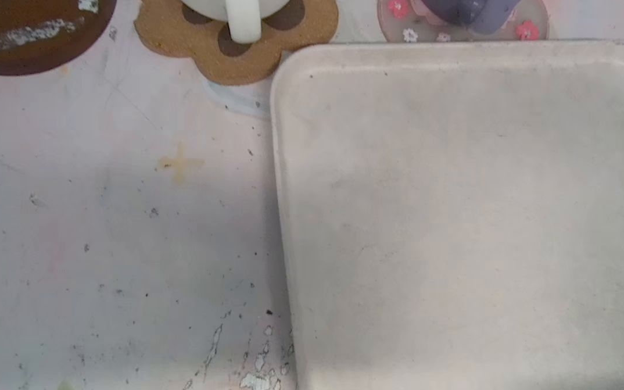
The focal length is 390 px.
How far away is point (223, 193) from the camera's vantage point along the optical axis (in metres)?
0.223

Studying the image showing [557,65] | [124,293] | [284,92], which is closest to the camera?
[124,293]

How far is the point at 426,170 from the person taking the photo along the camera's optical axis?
235 millimetres

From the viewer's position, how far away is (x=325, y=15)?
264mm

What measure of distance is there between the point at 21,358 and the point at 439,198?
22.9 cm

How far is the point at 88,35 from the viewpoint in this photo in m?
0.242

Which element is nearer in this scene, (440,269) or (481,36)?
(440,269)

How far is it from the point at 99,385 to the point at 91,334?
24mm

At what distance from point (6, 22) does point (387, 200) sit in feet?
0.719

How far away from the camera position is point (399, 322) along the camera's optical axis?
0.674 feet

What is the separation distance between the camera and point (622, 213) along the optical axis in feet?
0.776

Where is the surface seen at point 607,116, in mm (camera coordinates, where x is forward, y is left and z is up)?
(259, -198, 48)

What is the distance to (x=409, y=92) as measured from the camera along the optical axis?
0.252m

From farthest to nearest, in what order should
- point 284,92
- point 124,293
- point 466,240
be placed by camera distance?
1. point 284,92
2. point 466,240
3. point 124,293

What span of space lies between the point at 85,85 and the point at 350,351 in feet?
0.650

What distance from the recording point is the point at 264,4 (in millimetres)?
241

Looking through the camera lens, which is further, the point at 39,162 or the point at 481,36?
the point at 481,36

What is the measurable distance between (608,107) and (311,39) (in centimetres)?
20.2

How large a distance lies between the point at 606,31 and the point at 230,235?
29.2 centimetres

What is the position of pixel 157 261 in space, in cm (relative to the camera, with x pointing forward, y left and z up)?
(20.9, 8.0, -3.4)

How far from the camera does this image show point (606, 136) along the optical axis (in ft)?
0.833

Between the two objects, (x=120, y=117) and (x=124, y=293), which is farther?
(x=120, y=117)

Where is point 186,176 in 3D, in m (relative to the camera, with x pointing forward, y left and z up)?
(0.225, 0.068, 0.007)
